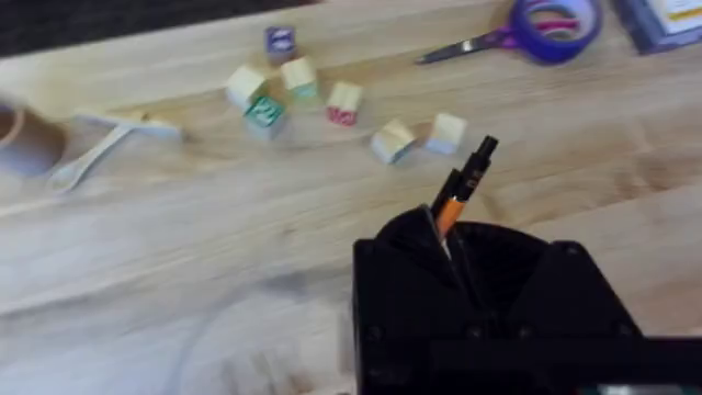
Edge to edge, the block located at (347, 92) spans 3.1 centimeters.
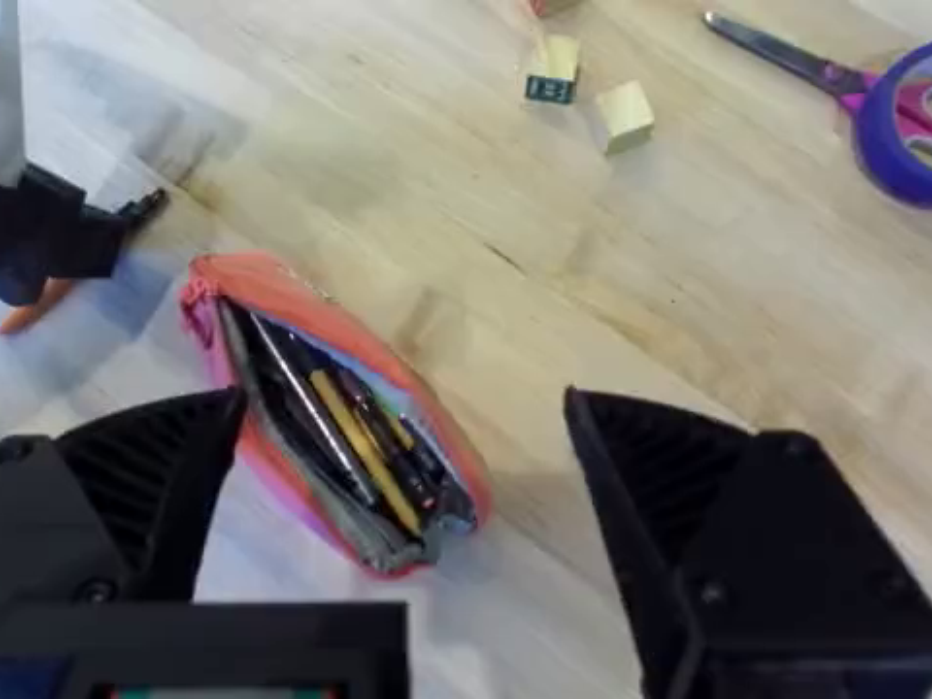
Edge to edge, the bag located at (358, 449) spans 9.5 centimeters.
